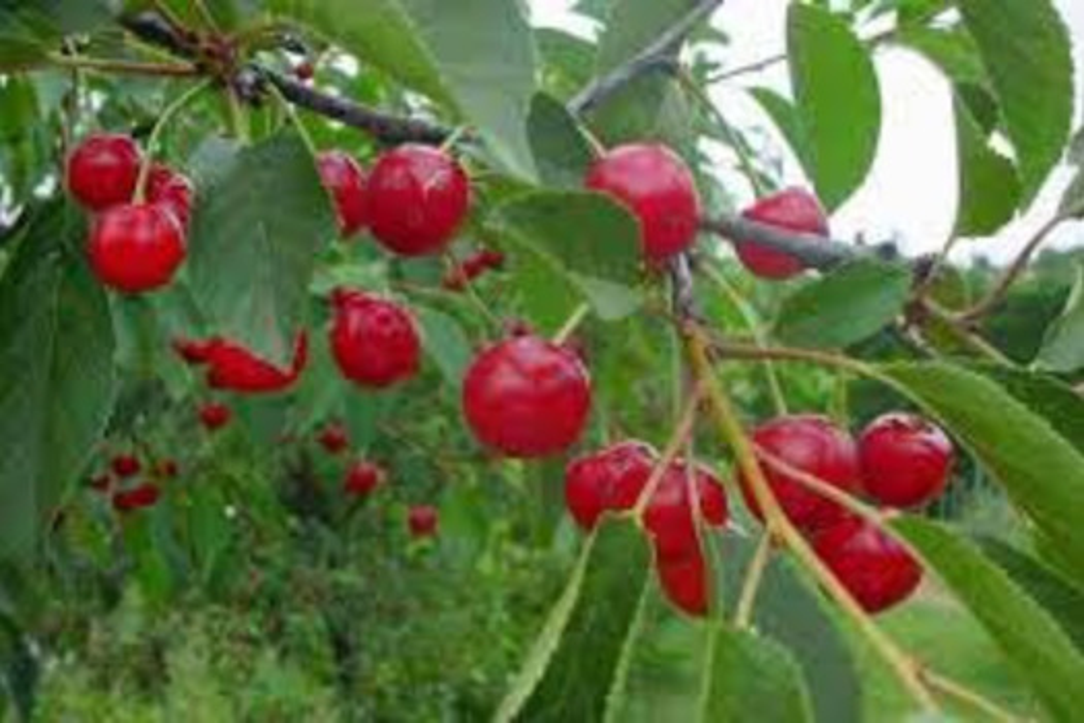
(1) What's the actual width across the red cherry at (527, 397)? Tell me briefly.
Solution: Around 2 centimeters across.
(2) I need the actual distance from the green leaf at (257, 240) to the red cherry at (527, 397), not the on-screen one. Tell me briefly.
Solution: Estimated: 9 centimeters.
(3) Tell me how far into the scene the cherry stem at (157, 133) sits, measured from the camera. Answer in a sentence.
Solution: It's roughly 63 centimeters from the lens.
(4) What's the camera's distance to the green leaf at (257, 240)? Tell me briefly.
Solution: Depth: 59 centimeters.
